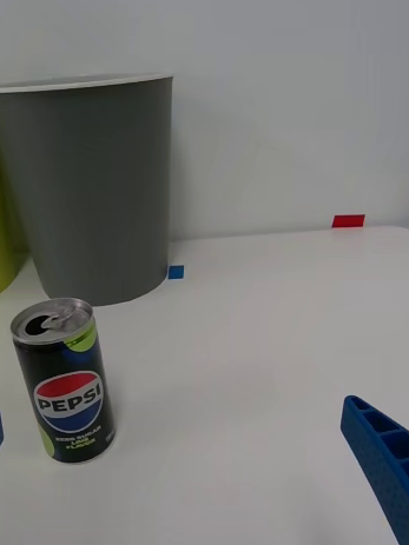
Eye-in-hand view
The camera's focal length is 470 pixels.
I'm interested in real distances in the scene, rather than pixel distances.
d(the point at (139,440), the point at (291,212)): 43 cm
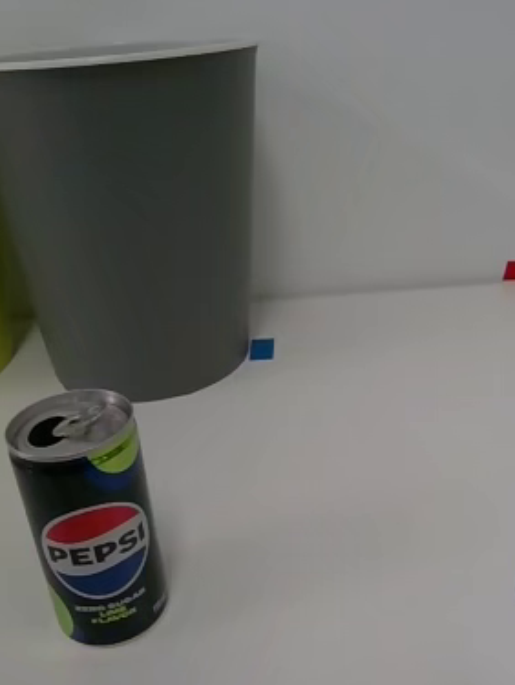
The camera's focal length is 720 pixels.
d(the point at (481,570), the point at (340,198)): 38 cm
